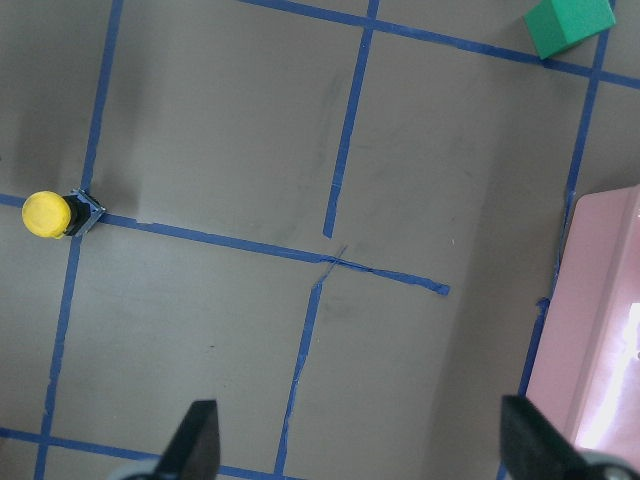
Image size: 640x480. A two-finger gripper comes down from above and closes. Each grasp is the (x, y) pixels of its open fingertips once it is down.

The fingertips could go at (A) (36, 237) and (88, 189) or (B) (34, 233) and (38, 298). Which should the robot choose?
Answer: A

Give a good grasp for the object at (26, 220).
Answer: [[60, 181], [63, 246]]

